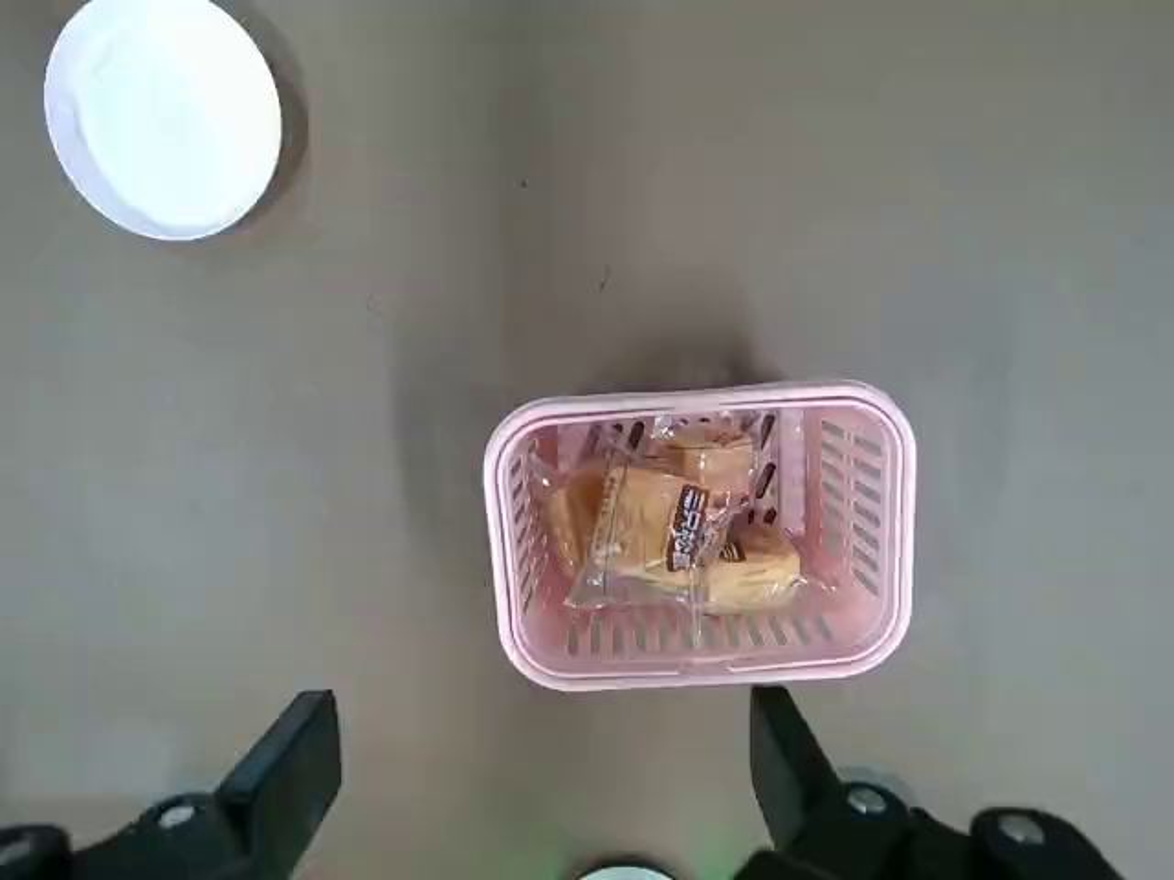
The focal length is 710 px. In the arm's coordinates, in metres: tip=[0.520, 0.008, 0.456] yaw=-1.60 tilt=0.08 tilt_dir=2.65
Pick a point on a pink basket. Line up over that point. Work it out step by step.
Pink basket: pixel (523, 605)
Spot straight below the gripper: (599, 409)
Offset right in the picture ≈ -0.051 m
Offset up in the picture ≈ -0.118 m
Picture right, in the arm's axes = (cos(yaw), sin(yaw)) = (cos(-1.60), sin(-1.60)) = (-0.029, -1.000)
Picture up, in the arm's axes = (-sin(yaw), cos(yaw)) = (1.000, -0.029)
Move = offset right · picture right + offset up · picture up = -0.051 · (-0.029, -1.000) + (-0.118) · (1.000, -0.029) = (-0.117, 0.054) m
Target = tip + move = (0.520, 0.008) + (-0.117, 0.054) = (0.403, 0.062) m
Length of the move = √((-0.117)² + 0.054²) = 0.129 m
Already lined up (within 0.02 m)? 0.129 ≥ 0.02, so no
